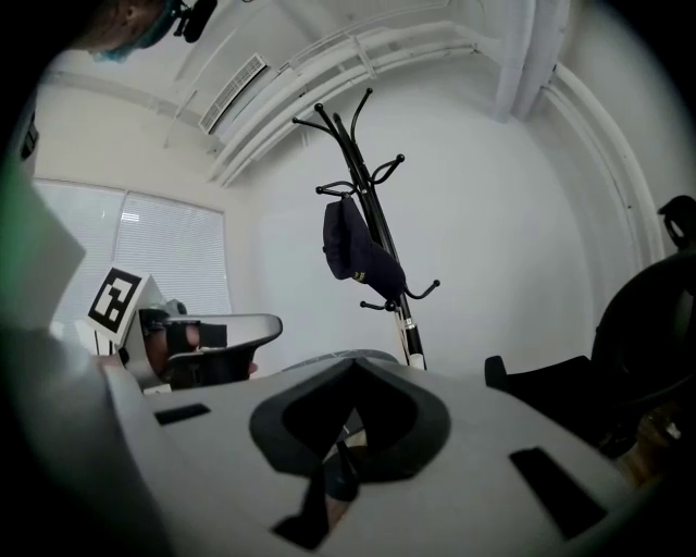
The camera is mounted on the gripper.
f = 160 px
> Ranking the point at (314, 128) and the point at (475, 251) by distance from the camera, which comes out farther?
point at (314, 128)
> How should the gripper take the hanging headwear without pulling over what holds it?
Grip the fabric gently, lift it up until it clears the hook, and only then draw it away.
> Depth order question: does the rack located at (360, 166) come after the navy cap located at (358, 254) going away from the camera?
yes
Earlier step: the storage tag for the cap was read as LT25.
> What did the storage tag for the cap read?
LT25
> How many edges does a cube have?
Twelve edges
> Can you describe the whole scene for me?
A wide-angle view shows a pale room with white walls, pipes near the ceiling and a window with blinds on the left. A black coat stand with a dark cap on it stands near the middle, and a black chair is on the right. A second gripper with a black-and-white marker is on the left, and part of a person's head shows at the top left.
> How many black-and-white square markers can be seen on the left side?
One
